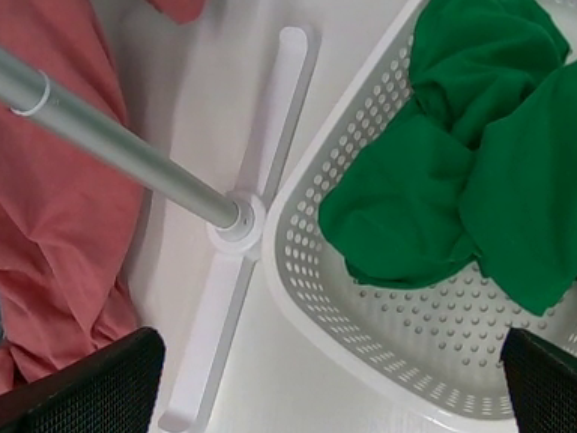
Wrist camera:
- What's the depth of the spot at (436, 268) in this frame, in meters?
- Depth: 0.401 m.
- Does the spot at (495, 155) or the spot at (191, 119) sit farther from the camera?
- The spot at (191, 119) sits farther back.
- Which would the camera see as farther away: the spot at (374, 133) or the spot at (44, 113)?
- Probably the spot at (374, 133).
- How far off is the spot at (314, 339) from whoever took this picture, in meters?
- I'd estimate 0.383 m.
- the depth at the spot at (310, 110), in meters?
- The camera is 0.534 m from the spot at (310, 110).
